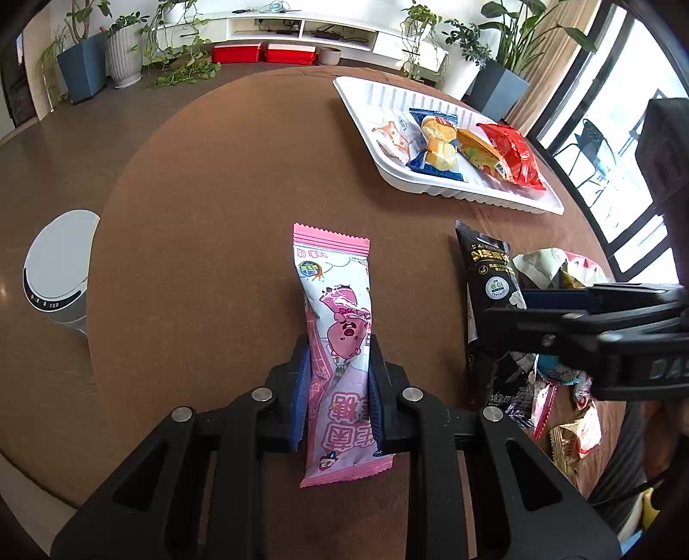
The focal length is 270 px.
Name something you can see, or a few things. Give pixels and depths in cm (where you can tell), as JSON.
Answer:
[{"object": "round brown table", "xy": [207, 207], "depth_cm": 16.4}, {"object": "pink cartoon snack packet", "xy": [332, 276], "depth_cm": 11.5}, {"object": "white round appliance", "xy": [56, 267]}]

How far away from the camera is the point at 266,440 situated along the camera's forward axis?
6.1cm

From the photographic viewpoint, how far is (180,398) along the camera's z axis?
104mm

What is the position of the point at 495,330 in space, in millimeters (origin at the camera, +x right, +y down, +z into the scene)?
(86, 31, 123)

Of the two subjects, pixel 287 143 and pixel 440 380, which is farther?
pixel 287 143

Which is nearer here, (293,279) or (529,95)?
(293,279)

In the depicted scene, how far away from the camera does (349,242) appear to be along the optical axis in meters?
0.127

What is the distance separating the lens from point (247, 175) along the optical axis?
187mm

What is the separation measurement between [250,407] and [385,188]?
195 mm

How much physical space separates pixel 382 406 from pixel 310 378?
0.111 ft

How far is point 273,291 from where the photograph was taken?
14.5 centimetres

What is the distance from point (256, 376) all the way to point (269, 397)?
0.053 m

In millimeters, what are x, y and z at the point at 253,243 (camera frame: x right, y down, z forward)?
(-52, -19, 159)

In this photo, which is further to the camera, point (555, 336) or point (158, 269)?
point (158, 269)

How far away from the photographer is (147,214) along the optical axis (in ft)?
0.491

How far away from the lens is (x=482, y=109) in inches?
68.85

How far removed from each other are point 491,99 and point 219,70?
2.202m

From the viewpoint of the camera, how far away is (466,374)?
0.488 feet
